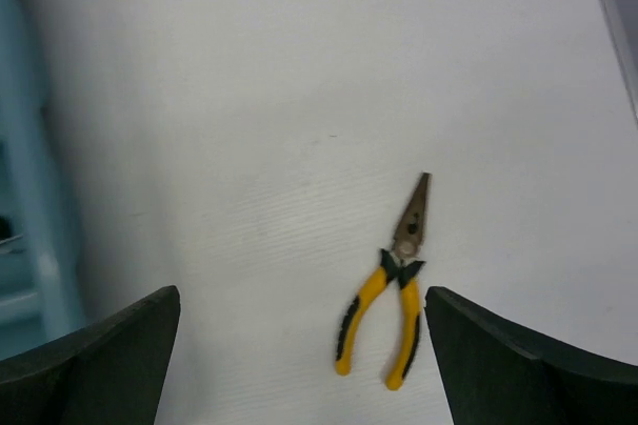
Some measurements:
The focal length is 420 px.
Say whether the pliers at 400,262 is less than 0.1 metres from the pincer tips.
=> no
